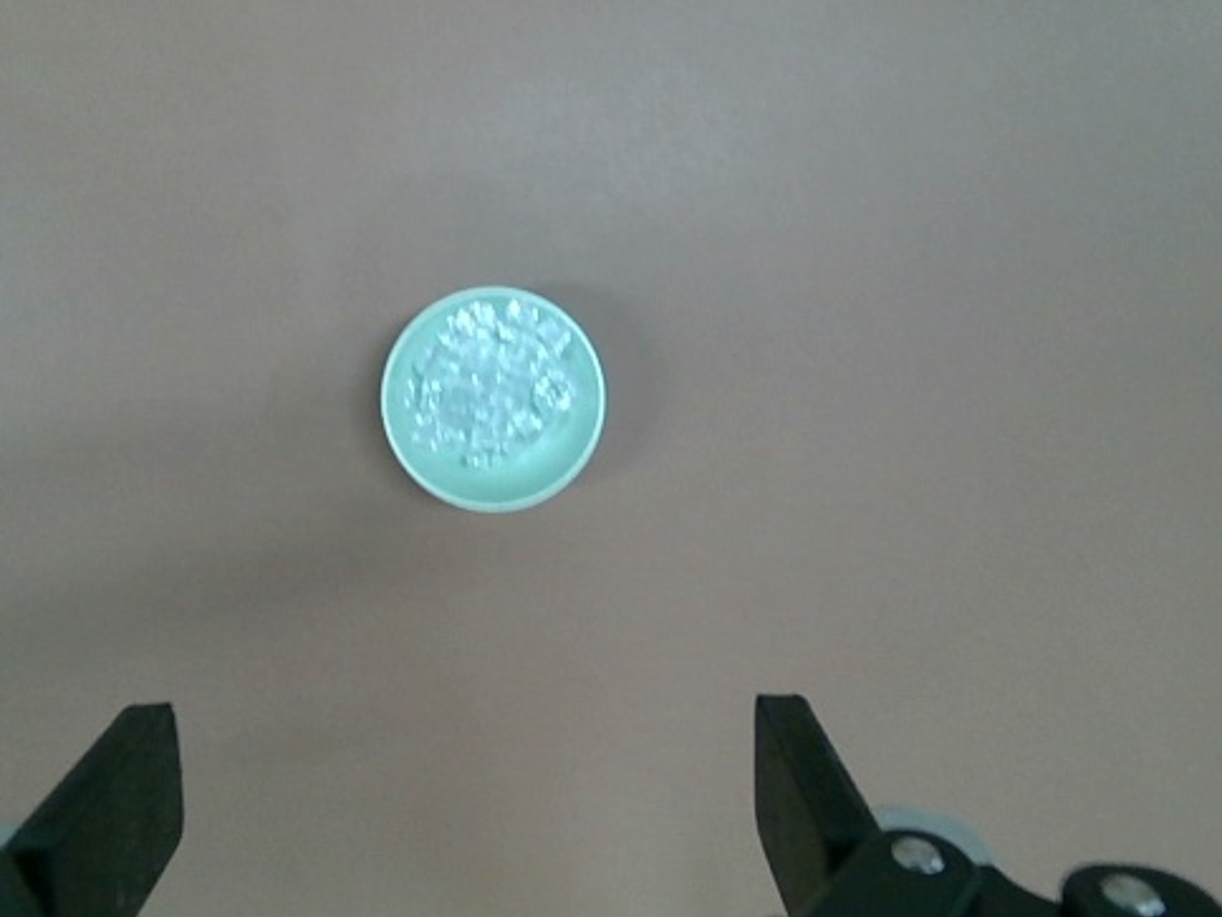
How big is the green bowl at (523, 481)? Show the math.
Actual size ≈ 13.6 cm
Edge pixels: (493, 286), (493, 511)
Apparent size = 511 - 286 = 225 px
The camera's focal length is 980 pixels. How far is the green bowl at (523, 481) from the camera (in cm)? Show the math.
Depth = focal length * actual size / apparent size = 980 * 13.6 / 225 = 59.2 cm
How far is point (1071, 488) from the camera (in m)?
0.66
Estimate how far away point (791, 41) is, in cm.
62.0
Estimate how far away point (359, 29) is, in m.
0.61
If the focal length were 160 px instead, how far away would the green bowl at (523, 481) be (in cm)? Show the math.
Depth = focal length * actual size / apparent size = 160 * 13.6 / 225 = 9.7 cm
